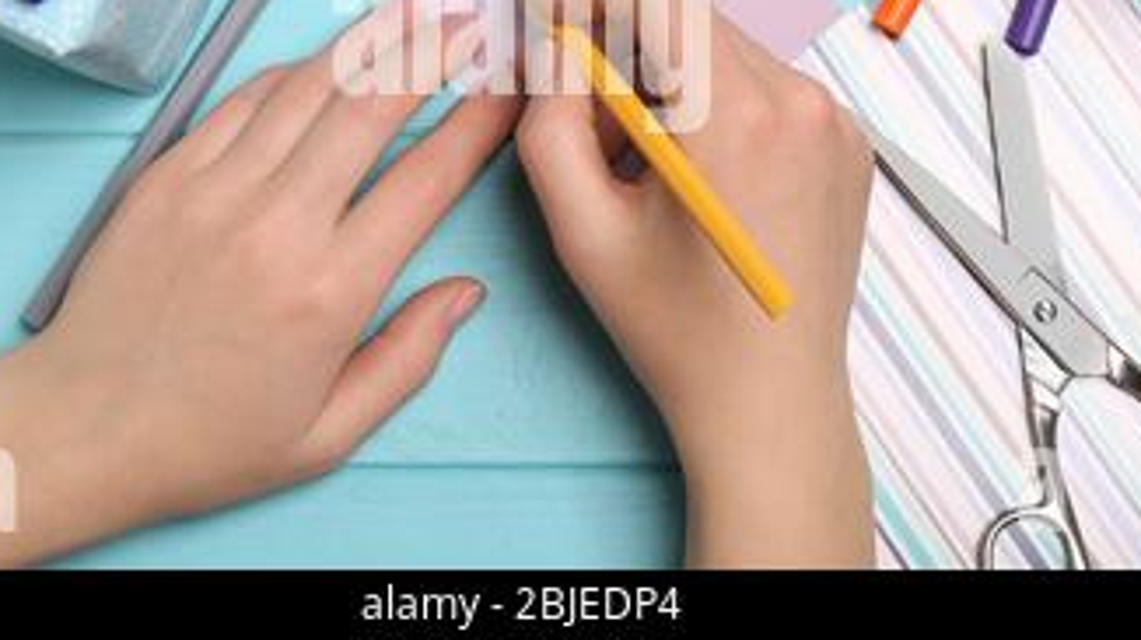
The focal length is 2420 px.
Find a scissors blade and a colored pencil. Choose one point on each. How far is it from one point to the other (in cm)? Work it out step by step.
Scissors blade: pixel (999, 267), depth: about 68.7 cm
Colored pencil: pixel (208, 61), depth: about 70.7 cm
Gap across the image: about 23.4 cm
Depth gap = 70.7 - 68.7 = 2.0 cm
Total distance = sqrt(gap across the image^2 + depth gap^2) = sqrt(23.4^2 + 2.0^2) = 23.5 cm
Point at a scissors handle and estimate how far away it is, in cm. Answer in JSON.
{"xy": [1034, 529], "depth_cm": 68.0}
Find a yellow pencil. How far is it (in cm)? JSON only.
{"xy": [670, 162], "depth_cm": 62.9}
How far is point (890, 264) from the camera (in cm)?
69.6
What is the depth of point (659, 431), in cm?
68.4
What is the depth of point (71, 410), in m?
0.666
